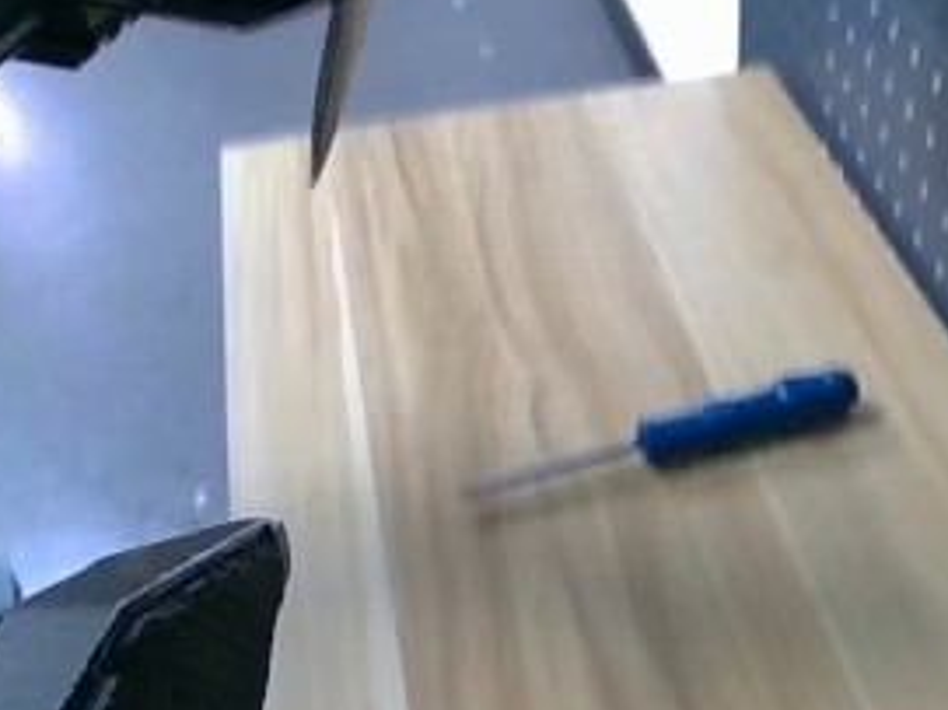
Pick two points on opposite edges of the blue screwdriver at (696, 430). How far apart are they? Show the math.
Actual size ≈ 15.2 cm
Edges: (469, 489), (858, 388)
Apparent size = √((858 - 469)² + (489 - 388)²) = 402 px
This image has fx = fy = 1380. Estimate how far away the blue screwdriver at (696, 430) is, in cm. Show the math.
Distance = focal length · actual size / apparent size = 1380 · 15.2 / 402 = 52.2 cm
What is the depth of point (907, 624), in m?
0.452
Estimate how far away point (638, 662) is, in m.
0.445
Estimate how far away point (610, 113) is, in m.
0.724
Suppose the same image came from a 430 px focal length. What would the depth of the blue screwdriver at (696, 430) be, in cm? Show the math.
Distance = focal length · actual size / apparent size = 430 · 15.2 / 402 = 16.3 cm
